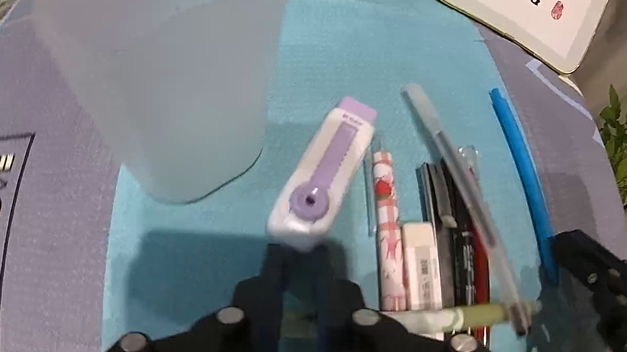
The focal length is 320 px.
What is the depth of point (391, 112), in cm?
17.6
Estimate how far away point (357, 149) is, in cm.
14.6
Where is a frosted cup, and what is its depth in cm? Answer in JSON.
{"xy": [157, 56], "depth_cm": 5.9}
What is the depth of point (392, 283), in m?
0.13
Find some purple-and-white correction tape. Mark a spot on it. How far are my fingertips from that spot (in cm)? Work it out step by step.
Where the fingertips would meet: pixel (302, 257), depth ≈ 13.1 cm
Purple-and-white correction tape: pixel (318, 180), depth ≈ 13.5 cm
Forward = object depth - fingertip depth = 13.5 - 13.1 = 0.4 cm
Right of the fingertips ≈ 0.7 cm
Down from the fingertips ≈ -3.3 cm
Total distance = √(forward² + right² + down²) = √(0.4² + 0.7² + (-3.3)²) = 3.4 cm
